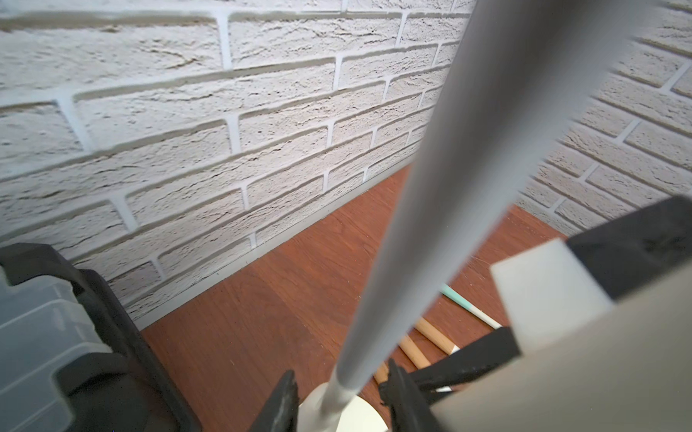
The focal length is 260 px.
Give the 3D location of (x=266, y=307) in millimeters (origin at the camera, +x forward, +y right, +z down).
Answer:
(376, -116, 126)

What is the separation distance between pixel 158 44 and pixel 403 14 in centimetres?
34.8

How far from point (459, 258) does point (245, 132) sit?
31.9 cm

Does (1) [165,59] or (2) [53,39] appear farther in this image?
(1) [165,59]

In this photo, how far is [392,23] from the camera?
40.6 cm

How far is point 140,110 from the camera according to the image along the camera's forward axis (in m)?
0.231

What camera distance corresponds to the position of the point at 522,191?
668mm

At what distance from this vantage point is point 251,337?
34.5cm

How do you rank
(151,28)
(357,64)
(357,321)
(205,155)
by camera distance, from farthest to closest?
1. (357,64)
2. (205,155)
3. (151,28)
4. (357,321)

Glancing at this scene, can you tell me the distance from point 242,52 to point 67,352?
10.41 inches

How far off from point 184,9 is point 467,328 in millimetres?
488

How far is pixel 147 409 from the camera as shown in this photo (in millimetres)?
153

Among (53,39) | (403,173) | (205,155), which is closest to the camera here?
(53,39)

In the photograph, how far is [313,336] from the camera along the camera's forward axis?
0.356 metres

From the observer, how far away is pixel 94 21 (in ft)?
0.610

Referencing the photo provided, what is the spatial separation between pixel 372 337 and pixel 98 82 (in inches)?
10.54

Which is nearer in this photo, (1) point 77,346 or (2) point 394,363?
(2) point 394,363

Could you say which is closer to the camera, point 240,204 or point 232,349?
point 232,349

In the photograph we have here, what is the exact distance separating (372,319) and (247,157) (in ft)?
1.043

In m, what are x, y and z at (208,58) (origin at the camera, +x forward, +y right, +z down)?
(0.248, -0.128, -0.137)

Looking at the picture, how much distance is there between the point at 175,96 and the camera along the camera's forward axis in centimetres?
24.5

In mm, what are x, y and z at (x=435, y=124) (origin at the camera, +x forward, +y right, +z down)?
(45, 15, -14)

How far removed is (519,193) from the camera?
0.674 m
